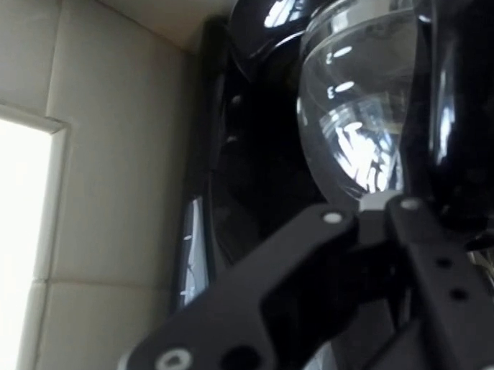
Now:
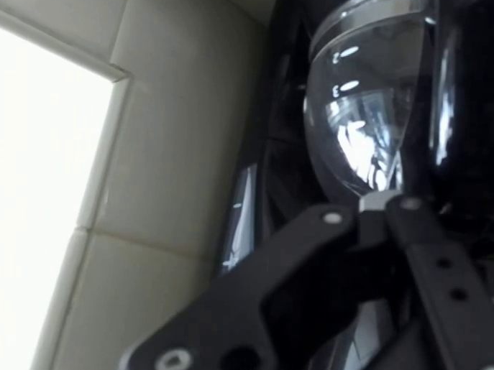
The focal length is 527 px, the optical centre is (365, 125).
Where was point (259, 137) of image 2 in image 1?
[201, 170]
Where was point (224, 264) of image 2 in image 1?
[181, 294]
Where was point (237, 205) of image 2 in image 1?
[187, 237]
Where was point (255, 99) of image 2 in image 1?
[193, 133]
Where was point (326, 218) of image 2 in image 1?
on the gripper
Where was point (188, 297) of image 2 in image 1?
[149, 327]
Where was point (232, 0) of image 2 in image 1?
[158, 33]
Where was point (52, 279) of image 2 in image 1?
[17, 332]
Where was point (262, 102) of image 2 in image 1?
[200, 135]
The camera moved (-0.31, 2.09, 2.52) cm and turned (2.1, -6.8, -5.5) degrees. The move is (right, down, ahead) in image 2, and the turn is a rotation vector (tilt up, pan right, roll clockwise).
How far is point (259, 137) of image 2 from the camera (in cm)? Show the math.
In image 1: (201, 170)
Lens distortion: small
Corrected for the turn = (201, 170) rotated by (-2.1, 6.8, 5.5) degrees = (263, 175)
Disparity in y = 175 - 137 = 38 px
Pixels from centre = 175 - 125 = 50 px
Depth = (focal length · move down - pixels from centre · move ahead) / disparity = (527 · 2.09 - 50 · 2.52) / 38 = (1101.43 - 126) / 38 = 975.43 / 38 = 25.7 cm
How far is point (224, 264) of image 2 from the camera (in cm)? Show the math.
In image 1: (181, 294)
Lens distortion: small
Corrected for the turn = (181, 294) rotated by (-2.1, 6.8, 5.5) degrees = (231, 294)
Disparity in y = 294 - 264 = 30 px
Pixels from centre = 294 - 125 = 169 px
Depth = (focal length · move down - pixels from centre · move ahead) / disparity = (527 · 2.09 - 169 · 2.52) / 30 = (1101.43 - 425.88) / 30 = 675.55 / 30 = 22.5 cm
